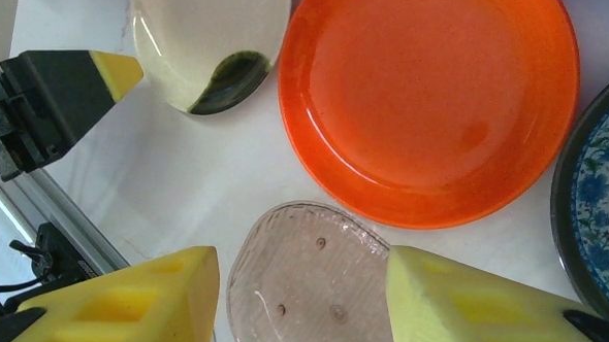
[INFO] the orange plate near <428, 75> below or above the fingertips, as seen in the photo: above
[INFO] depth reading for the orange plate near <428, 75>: 20.7 centimeters
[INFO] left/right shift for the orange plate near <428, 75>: 6.5 centimeters to the right
